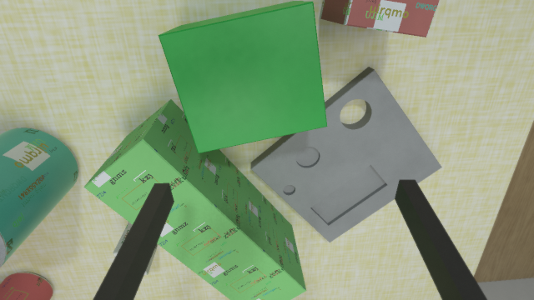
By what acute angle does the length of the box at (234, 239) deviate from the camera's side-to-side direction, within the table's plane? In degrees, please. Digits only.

53

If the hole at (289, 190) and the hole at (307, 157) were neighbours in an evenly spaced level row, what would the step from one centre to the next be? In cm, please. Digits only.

4.0

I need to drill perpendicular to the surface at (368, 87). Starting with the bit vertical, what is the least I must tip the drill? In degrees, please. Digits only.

0

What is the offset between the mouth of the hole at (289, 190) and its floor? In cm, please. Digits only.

0.5

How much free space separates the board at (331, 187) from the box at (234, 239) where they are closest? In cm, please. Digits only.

1.4

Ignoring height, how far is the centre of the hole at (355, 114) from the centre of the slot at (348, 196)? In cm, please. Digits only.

9.1

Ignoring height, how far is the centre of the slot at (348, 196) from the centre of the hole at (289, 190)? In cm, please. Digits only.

6.4

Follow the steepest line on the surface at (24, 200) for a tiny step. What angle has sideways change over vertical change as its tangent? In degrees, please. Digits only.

0

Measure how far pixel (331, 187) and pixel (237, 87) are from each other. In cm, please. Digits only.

16.4

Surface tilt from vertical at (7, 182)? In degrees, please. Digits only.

0

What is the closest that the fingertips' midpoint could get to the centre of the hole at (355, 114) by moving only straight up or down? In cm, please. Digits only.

8.8

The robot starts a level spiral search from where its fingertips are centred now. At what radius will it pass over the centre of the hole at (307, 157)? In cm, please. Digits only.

7.8

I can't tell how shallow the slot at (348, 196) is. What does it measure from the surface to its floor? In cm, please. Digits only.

0.4

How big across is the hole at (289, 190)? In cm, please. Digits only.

1.3

